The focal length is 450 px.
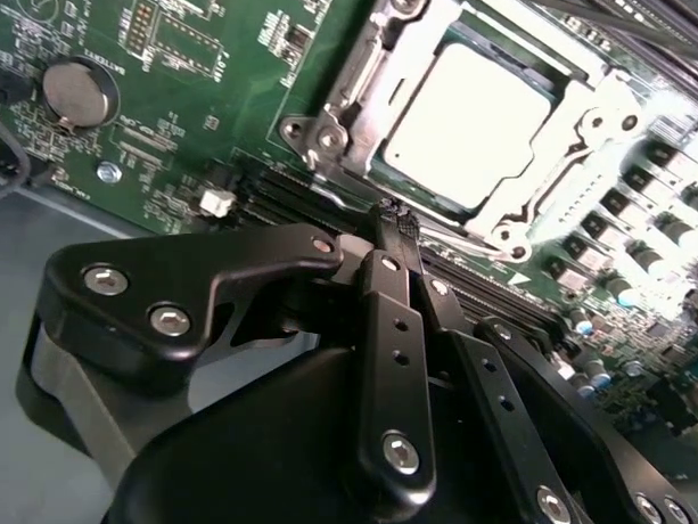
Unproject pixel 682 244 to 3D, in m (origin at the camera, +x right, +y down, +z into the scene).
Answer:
(0.118, -0.006, 0.157)

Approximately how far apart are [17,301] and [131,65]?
0.312ft

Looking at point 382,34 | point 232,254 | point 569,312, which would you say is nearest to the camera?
point 232,254

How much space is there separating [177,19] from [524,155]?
0.116 meters

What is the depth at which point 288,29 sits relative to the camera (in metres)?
0.135

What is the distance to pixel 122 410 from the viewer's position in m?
0.066

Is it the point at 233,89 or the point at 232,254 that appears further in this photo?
the point at 233,89

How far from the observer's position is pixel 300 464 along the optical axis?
6.4cm

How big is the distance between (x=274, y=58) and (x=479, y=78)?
2.48 inches

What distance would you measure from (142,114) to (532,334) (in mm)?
169

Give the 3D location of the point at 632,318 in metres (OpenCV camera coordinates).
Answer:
(0.118, 0.023, 0.184)

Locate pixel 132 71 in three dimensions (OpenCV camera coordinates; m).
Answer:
(-0.070, -0.061, 0.144)

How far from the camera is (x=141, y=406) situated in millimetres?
68

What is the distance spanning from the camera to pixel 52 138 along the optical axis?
6.18 inches

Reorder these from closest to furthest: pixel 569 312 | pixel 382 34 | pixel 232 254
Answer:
1. pixel 232 254
2. pixel 382 34
3. pixel 569 312

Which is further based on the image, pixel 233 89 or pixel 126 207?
pixel 126 207

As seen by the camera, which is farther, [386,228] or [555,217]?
[555,217]

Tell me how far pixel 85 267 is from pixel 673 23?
6.40 inches

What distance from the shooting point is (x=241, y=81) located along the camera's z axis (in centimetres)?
14.4

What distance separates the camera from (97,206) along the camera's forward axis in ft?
0.559

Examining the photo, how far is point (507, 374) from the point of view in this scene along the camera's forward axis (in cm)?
9.3

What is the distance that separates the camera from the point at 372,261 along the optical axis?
0.116m

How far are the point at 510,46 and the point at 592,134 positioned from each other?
3.9cm
